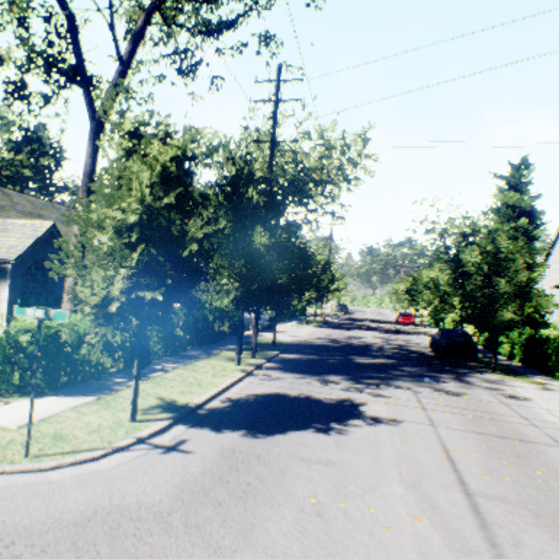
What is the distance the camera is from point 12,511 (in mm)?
5244

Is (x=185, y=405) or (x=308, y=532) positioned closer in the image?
(x=308, y=532)

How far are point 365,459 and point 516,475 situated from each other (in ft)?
8.90

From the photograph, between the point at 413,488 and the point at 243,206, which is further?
the point at 243,206

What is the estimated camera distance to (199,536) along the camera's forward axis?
5422 mm

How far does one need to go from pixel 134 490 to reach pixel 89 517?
94 centimetres

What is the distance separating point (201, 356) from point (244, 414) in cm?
739

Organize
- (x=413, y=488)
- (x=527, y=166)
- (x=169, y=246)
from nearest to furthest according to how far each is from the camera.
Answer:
(x=413, y=488) → (x=169, y=246) → (x=527, y=166)

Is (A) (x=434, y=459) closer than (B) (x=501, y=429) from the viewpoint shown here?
Yes

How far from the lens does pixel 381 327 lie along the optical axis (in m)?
50.2

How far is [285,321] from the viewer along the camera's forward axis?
43.1 m

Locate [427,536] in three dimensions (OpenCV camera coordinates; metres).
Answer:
(1.84, 3.30, 6.35)

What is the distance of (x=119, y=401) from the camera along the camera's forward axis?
1027 centimetres

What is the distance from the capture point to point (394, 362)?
76.9ft

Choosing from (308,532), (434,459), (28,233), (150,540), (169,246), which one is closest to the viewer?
(150,540)

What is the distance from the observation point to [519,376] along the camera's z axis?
885 inches

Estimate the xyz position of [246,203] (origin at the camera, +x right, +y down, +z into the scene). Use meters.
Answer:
(-1.25, -2.62, 16.11)

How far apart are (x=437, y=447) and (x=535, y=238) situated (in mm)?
33499

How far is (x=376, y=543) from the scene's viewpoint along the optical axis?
5.94 meters

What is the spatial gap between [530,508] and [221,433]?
5.24 metres

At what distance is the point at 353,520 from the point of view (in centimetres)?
647

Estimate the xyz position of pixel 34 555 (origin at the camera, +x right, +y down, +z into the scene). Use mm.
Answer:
(-2554, 2869, 4527)

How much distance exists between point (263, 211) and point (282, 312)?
9.48 meters
